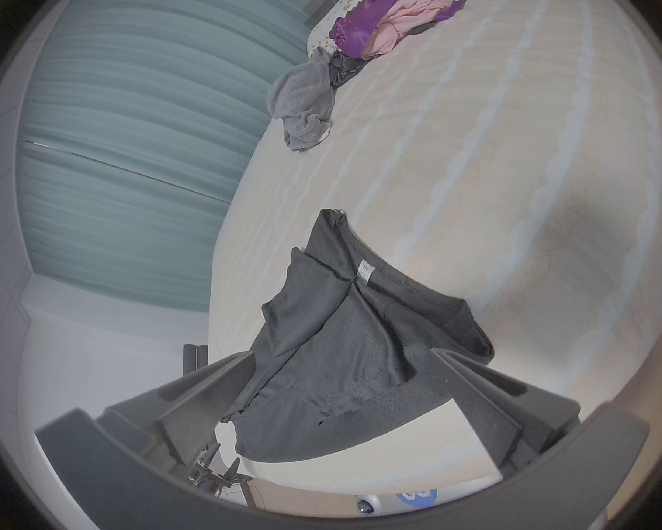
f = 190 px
**Question:** What's the depth to the surface at column 234, row 328? In m, please. Roughly is fine. Answer in JSON.
**Answer:** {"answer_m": 0.51}

**Question:** What's the depth to the surface at column 341, row 395? In m, please. Roughly is fine. Answer in JSON.
**Answer:** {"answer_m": 0.16}

**Question:** What's the depth to the surface at column 438, row 201? In m, please. Roughly is fine. Answer in JSON.
**Answer:** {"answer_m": 0.14}

**Question:** What's the depth to the surface at column 229, row 217? In m, please. Roughly is fine. Answer in JSON.
**Answer:** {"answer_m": 1.11}

**Question:** What's the depth to the surface at column 404, row 102? In m, please. Roughly is fine. Answer in JSON.
**Answer:** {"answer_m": 0.19}

**Question:** What's the depth to the surface at column 457, row 291? In m, please. Roughly is fine. Answer in JSON.
**Answer:** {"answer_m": 0.12}

